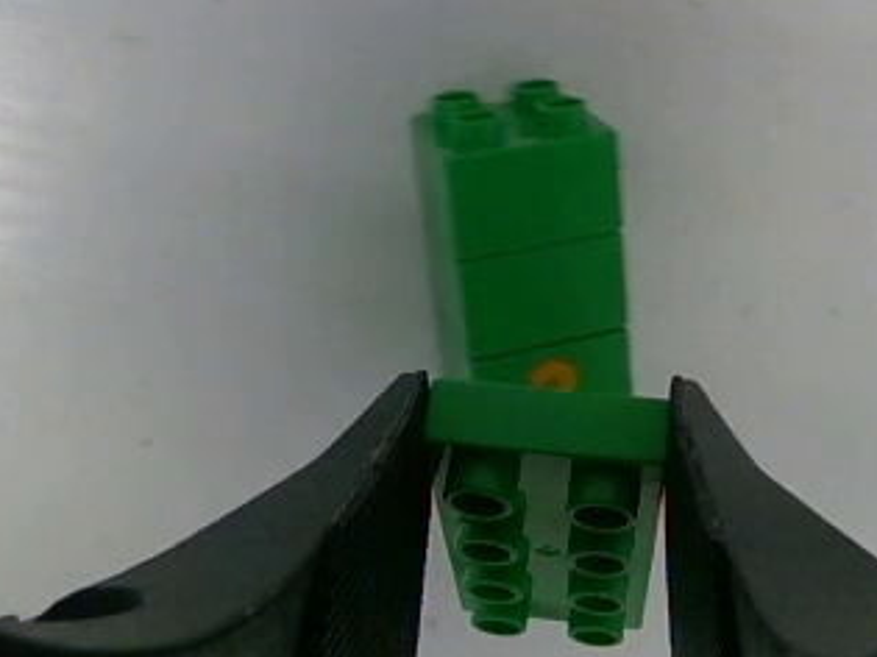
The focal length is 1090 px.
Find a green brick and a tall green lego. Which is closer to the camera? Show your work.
Green brick: pixel (583, 363), depth ≈ 20.2 cm
Tall green lego: pixel (538, 427), depth ≈ 13.2 cm
Comparison: 13.2 < 20.2
Answer: tall green lego
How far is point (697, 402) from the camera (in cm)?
13.3
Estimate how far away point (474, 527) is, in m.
0.14
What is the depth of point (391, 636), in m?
0.11
